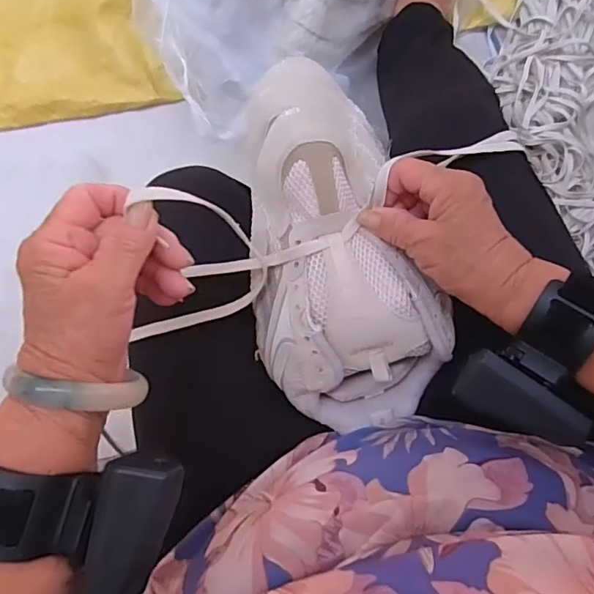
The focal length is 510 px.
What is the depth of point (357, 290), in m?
0.324
